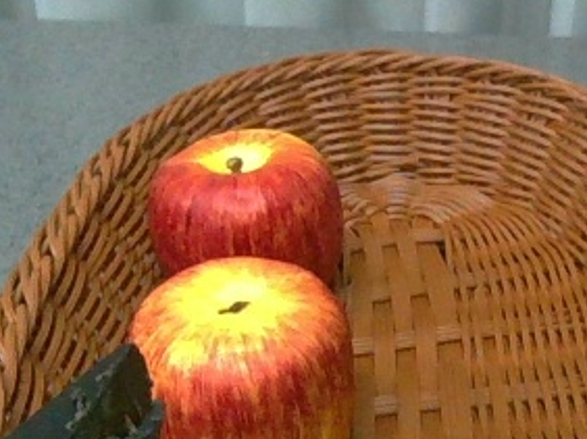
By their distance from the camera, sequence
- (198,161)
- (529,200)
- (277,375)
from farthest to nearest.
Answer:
(529,200) → (198,161) → (277,375)

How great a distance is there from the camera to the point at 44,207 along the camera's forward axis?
432mm

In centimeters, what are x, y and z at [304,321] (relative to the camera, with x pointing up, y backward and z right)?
(-2.9, -23.8, 0.4)

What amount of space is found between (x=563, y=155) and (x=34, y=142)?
297mm

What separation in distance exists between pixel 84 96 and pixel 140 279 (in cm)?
25.7

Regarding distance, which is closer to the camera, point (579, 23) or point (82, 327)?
point (82, 327)

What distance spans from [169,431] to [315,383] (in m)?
0.041

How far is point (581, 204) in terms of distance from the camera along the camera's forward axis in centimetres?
35.5

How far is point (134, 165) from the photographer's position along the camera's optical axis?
0.348m

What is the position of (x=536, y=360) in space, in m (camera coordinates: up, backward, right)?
(-0.053, -0.304, 0.090)

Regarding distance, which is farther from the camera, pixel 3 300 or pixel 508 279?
pixel 508 279

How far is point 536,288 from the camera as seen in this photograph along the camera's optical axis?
0.339 m

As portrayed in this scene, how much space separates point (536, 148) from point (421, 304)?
0.101 m

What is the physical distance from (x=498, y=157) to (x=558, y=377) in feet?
0.430

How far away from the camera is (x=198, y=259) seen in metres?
0.292

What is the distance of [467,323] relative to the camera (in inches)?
12.67

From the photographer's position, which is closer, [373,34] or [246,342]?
[246,342]

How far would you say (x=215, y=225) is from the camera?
28.8cm

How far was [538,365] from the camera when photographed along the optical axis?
30.2 cm

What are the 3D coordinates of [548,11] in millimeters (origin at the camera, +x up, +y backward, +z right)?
(164, -629, 200)

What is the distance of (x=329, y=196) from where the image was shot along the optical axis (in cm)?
30.5

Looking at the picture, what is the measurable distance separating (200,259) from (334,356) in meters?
0.072

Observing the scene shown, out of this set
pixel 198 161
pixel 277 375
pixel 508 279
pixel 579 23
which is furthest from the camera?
pixel 579 23
